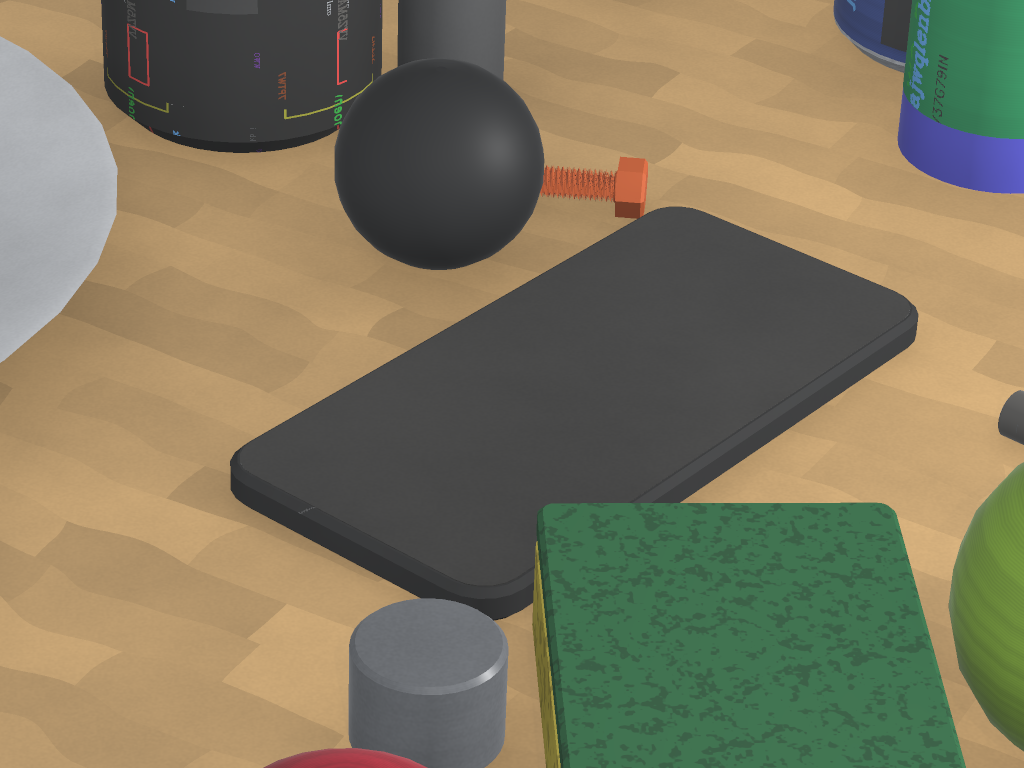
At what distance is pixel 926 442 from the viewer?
67.6cm

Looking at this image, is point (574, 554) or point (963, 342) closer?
point (574, 554)

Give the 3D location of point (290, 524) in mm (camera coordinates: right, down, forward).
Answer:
(-45, 28, 637)

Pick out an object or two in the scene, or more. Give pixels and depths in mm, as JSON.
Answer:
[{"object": "phone", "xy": [571, 403], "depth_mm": 669}, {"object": "ball", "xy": [439, 164], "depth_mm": 700}]

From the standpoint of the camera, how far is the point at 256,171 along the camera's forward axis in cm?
76.9

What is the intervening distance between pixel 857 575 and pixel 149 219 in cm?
23.3

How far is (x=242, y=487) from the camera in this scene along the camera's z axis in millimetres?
643

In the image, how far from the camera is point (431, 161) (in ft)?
2.297

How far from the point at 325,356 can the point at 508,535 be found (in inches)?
3.51

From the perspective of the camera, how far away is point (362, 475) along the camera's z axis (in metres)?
0.643

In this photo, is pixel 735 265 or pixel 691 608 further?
pixel 735 265

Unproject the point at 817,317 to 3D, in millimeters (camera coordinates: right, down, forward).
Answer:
(68, -15, 703)

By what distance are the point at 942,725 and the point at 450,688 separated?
0.087 metres

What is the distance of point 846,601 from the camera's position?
0.576 m

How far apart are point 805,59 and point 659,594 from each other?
11.35 inches

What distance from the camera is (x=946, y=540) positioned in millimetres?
645

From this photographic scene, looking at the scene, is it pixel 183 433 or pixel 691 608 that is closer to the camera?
pixel 691 608

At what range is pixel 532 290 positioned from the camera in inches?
27.89
